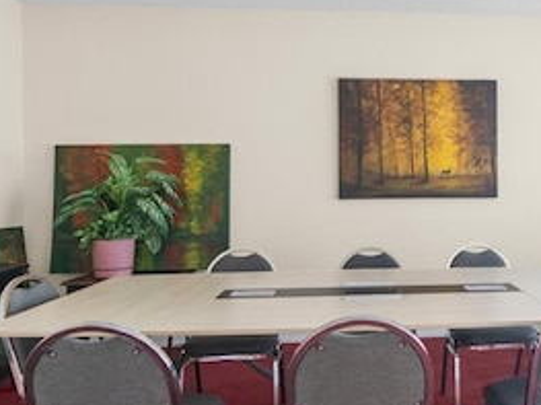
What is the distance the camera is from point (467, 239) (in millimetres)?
4822

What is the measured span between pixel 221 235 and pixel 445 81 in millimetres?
2306

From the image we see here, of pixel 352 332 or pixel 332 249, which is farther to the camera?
pixel 332 249

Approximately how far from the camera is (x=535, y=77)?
15.4 ft

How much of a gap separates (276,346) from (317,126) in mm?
2227

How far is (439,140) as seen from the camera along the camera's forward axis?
4.78 meters

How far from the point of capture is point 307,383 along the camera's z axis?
1.85 metres

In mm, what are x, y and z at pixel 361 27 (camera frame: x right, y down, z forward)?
(788, -1502, 4863)

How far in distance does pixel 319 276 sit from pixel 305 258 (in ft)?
5.94

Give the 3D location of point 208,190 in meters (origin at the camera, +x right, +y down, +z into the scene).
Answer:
(-0.46, -0.11, 5.06)

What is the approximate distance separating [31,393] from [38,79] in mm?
3763

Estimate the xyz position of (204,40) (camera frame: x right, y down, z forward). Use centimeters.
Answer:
(-50, -136, 504)

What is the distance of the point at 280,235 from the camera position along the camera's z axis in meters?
5.04

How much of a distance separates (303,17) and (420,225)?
80.2 inches

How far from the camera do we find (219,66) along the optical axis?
16.5ft

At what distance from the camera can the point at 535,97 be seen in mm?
4707

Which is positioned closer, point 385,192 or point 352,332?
point 352,332

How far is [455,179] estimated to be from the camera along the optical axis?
4.78 meters

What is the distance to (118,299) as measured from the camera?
2882 mm

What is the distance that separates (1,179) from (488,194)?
12.7ft
